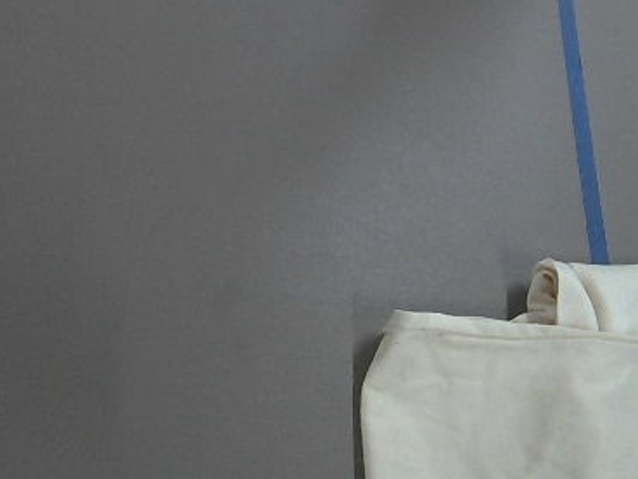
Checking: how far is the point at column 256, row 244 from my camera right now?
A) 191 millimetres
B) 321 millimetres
B) 321 millimetres
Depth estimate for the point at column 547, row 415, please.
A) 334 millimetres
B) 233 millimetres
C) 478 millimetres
A) 334 millimetres
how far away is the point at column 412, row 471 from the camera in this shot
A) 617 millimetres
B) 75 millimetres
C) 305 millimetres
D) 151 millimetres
C) 305 millimetres
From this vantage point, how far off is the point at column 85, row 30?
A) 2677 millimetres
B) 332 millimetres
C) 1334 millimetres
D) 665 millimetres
B) 332 millimetres
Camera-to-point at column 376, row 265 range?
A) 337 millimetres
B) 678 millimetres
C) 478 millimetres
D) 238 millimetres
A) 337 millimetres
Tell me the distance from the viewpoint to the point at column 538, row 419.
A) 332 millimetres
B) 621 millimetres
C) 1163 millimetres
A) 332 millimetres
